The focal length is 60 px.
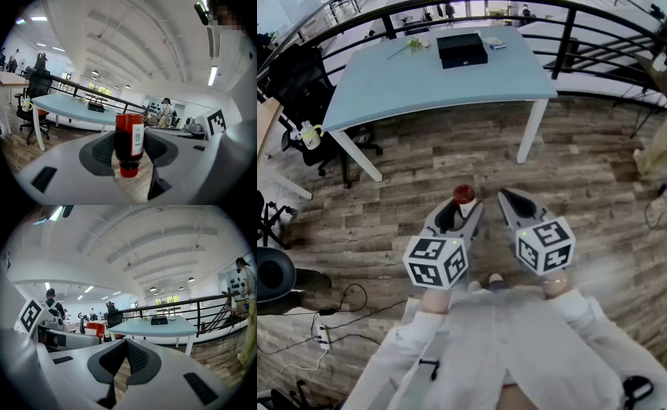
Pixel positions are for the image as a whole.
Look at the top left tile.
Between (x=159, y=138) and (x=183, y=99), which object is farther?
(x=183, y=99)

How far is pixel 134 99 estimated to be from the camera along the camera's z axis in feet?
21.173

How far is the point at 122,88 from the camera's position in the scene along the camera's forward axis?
720.9cm

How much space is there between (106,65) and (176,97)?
6105 millimetres

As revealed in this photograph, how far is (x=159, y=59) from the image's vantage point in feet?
8.824

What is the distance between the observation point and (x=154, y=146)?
65 millimetres

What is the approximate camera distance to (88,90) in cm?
118.6

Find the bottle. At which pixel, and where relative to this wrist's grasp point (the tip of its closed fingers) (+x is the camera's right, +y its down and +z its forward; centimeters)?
[129, 140], offset (-0.7, 0.0, -3.3)

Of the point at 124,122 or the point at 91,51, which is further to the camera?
the point at 91,51

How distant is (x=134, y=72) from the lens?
5041 mm

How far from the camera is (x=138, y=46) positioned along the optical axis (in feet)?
7.098

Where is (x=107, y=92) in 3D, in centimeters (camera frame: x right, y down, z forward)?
(-242.2, -119.6, 664.4)

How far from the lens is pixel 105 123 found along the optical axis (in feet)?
2.215

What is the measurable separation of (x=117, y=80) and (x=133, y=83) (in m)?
1.867

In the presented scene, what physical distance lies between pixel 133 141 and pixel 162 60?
400.8cm

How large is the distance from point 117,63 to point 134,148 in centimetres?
538.4

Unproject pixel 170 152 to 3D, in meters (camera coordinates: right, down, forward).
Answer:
(0.036, 0.044, 0.038)
